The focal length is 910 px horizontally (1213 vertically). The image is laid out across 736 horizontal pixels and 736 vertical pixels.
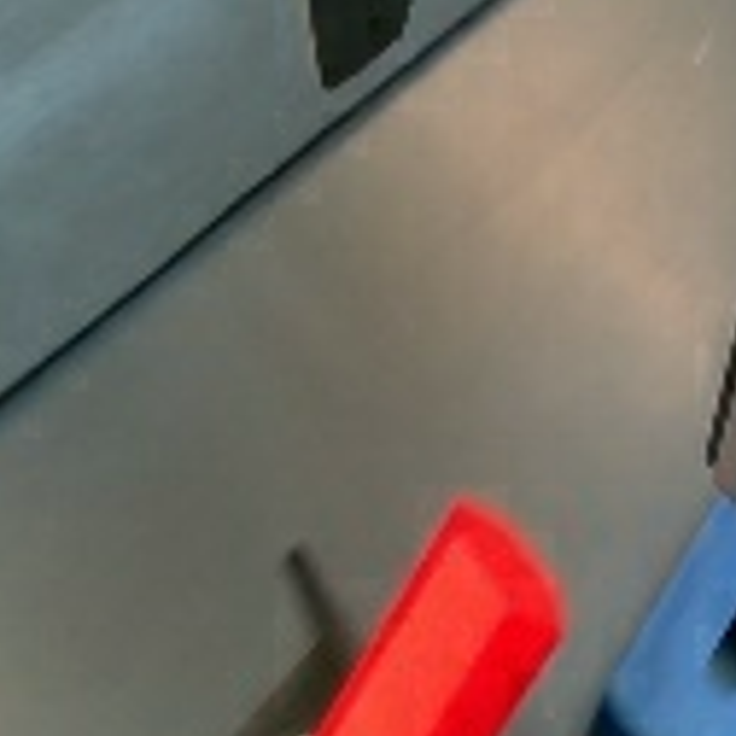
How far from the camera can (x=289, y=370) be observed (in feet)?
1.314

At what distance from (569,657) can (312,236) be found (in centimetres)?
18.4

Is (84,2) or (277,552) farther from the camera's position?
(84,2)

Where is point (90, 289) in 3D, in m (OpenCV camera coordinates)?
(-0.117, -0.025, 0.411)

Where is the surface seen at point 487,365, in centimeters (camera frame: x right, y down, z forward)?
(5.2, -0.1, 39.2)

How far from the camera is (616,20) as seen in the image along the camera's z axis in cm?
45.9

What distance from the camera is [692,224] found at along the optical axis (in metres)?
0.409

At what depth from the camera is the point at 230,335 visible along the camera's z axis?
0.410 meters

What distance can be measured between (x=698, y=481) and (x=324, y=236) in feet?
0.609

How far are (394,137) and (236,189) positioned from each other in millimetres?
77

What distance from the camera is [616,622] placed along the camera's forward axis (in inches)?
13.55

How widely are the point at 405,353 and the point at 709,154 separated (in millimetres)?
165

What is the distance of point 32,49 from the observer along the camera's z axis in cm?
39.5

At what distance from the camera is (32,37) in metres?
0.395

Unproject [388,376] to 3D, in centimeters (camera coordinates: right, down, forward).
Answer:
(1.0, 0.3, 39.4)

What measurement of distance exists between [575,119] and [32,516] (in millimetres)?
277

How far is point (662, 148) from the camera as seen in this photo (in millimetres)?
426

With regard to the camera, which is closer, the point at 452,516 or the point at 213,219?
the point at 452,516

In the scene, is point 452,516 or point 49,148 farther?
point 49,148

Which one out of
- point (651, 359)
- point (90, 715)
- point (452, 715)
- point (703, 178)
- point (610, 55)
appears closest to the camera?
point (452, 715)

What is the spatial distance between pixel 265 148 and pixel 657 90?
7.54 inches

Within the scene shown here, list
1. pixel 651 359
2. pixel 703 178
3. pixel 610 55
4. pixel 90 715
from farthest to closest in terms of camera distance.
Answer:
1. pixel 610 55
2. pixel 703 178
3. pixel 651 359
4. pixel 90 715

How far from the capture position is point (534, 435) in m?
0.377
